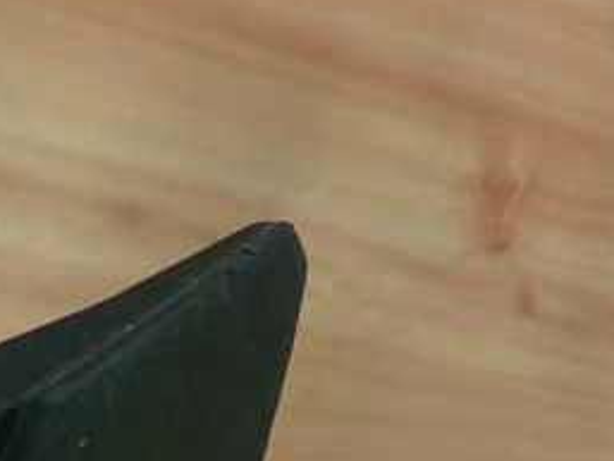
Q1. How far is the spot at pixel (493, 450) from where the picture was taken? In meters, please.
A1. Roughly 0.303 m.

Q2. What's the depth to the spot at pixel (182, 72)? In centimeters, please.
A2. Roughly 30.4 cm from the viewpoint.

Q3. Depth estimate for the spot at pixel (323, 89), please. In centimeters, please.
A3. That's 31.1 cm.

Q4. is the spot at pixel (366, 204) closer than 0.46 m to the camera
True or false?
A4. true

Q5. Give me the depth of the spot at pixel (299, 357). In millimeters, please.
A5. 298 mm.

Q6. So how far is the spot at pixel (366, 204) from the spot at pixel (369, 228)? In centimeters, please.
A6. I'd say 0.7 cm.

